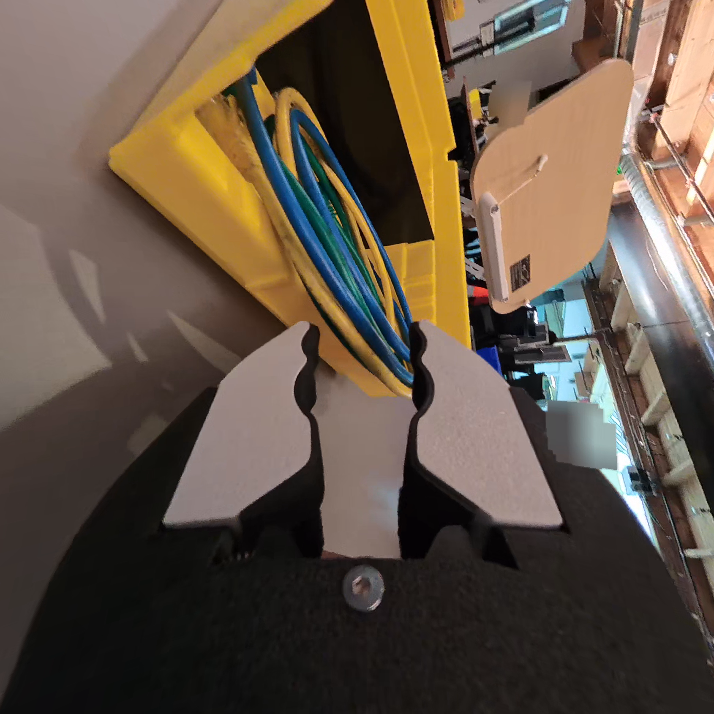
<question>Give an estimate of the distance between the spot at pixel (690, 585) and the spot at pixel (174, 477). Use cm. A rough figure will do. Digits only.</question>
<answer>762</answer>
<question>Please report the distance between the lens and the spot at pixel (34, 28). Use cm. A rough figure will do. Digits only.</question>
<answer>11</answer>
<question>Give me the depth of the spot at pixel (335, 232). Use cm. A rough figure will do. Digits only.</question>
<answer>14</answer>
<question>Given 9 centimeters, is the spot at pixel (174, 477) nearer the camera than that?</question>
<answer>Yes.</answer>
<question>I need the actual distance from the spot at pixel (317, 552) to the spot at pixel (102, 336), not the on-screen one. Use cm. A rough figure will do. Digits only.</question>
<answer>17</answer>
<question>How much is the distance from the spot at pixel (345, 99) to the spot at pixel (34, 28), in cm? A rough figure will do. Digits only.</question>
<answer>15</answer>
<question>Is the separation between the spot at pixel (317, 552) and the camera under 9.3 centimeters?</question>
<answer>No.</answer>
